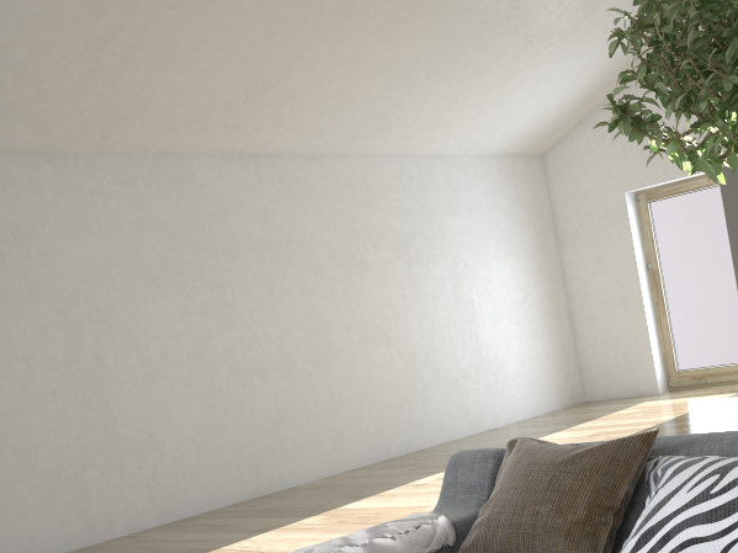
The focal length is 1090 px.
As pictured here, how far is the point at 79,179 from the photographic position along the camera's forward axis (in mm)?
8365

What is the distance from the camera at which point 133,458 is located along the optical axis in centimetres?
824

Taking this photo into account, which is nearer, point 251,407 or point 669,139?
point 669,139

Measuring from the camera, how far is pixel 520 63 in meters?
9.88

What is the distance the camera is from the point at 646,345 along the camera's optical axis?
1125 cm

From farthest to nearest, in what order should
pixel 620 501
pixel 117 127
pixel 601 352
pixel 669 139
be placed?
pixel 601 352 > pixel 117 127 > pixel 669 139 > pixel 620 501

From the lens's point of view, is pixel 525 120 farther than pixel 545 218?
No

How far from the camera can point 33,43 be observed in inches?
280

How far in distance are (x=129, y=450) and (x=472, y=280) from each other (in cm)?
408

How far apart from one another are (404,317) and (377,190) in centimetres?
120

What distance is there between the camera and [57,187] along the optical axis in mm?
8235

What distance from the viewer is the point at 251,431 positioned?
894 centimetres

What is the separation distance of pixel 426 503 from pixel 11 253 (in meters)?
3.36

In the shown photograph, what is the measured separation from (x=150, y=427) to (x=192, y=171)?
206cm

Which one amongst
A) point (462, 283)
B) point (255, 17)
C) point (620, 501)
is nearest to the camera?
point (620, 501)

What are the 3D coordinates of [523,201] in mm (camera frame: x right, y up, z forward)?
(1646, 809, 11709)

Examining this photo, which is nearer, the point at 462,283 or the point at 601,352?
the point at 462,283

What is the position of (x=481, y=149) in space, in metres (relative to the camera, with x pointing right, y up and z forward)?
(1.15, 1.29, 11.24)

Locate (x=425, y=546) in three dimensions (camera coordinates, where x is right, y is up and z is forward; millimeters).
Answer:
(142, -689, 2764)

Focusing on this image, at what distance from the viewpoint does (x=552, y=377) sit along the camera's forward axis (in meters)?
11.6

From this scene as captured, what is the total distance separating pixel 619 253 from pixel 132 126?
5357 mm

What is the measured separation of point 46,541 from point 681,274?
6.65m

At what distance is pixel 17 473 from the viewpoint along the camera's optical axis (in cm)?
767
